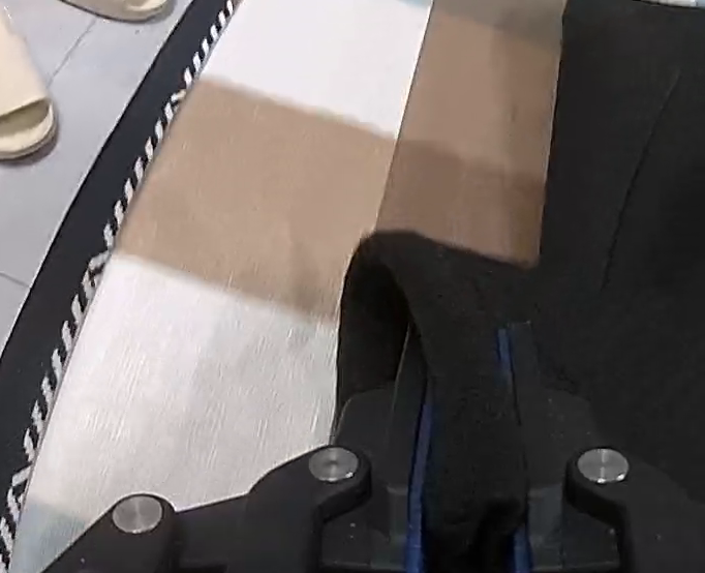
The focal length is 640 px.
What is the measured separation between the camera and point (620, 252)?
0.582 feet

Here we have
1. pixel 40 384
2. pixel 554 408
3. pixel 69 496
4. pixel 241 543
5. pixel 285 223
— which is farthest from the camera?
pixel 40 384

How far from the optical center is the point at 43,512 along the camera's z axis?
13.9 cm

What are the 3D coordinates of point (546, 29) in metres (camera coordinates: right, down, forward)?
(0.080, -0.107, 0.241)

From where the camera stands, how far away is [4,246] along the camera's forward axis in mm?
683

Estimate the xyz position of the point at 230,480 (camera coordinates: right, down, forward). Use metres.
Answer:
(-0.032, 0.048, 0.152)

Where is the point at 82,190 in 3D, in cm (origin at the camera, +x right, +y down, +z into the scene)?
(-33.9, -10.4, 73.3)

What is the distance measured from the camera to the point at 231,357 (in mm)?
165

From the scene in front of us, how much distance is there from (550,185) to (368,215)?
2.29 inches

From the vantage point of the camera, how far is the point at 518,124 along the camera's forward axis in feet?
0.708

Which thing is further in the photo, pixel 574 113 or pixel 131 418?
pixel 574 113

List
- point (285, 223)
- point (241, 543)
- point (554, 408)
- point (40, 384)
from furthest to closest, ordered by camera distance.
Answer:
point (40, 384), point (285, 223), point (554, 408), point (241, 543)

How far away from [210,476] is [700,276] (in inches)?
6.13

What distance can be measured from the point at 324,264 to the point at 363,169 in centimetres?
3.6

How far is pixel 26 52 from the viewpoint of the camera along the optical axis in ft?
2.488

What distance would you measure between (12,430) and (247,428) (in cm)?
57.4

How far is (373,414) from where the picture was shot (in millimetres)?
96

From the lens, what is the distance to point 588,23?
0.222 m

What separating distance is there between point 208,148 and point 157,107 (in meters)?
0.681

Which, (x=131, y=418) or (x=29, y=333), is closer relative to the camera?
(x=131, y=418)

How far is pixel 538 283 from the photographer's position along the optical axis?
0.165m

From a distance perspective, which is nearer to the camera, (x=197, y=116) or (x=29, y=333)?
(x=197, y=116)

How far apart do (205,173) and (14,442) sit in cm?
56.0
